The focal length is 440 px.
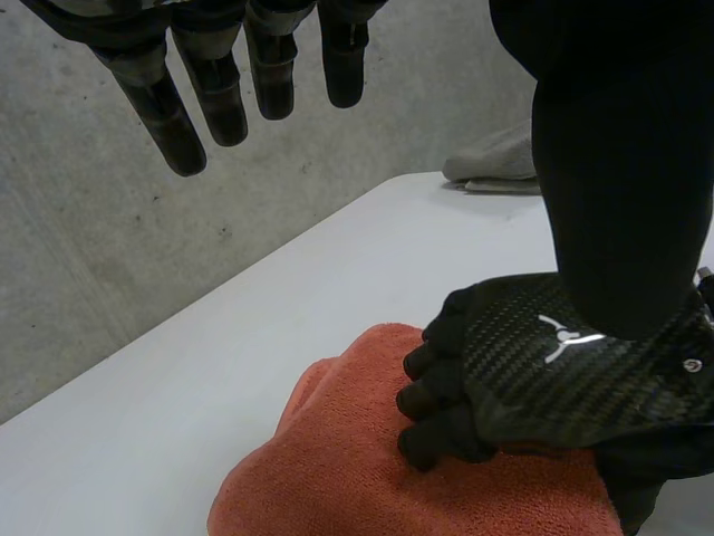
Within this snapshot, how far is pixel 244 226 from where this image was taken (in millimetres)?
753

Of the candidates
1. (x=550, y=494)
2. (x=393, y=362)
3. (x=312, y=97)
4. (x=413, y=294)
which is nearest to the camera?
(x=550, y=494)

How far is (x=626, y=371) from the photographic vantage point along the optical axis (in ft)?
0.54

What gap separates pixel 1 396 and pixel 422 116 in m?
0.96

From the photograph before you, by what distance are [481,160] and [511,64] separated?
0.88 metres

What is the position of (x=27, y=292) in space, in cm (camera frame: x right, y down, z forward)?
(-41.4, 2.5, 54.3)

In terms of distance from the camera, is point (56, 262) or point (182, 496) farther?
point (56, 262)

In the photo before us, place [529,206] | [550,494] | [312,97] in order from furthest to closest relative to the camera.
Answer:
[312,97] > [529,206] > [550,494]

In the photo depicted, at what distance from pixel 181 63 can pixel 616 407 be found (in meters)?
0.70

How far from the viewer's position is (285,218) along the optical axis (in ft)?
2.66

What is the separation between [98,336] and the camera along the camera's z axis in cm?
60.6

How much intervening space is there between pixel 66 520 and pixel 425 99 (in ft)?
3.40

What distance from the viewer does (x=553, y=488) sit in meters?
0.20

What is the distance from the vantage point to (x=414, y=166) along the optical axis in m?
1.07

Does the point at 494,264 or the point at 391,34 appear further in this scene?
the point at 391,34

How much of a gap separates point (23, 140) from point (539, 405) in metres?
0.63

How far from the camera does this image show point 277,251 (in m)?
0.79

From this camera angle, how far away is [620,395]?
15.9cm

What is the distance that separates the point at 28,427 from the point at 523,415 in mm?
577

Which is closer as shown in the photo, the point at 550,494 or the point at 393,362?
the point at 550,494

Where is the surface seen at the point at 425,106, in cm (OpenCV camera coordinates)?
(16.6, -40.7, 107.6)

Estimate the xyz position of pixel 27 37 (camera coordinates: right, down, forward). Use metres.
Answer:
(-0.396, -0.280, 0.520)

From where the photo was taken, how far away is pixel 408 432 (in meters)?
0.22
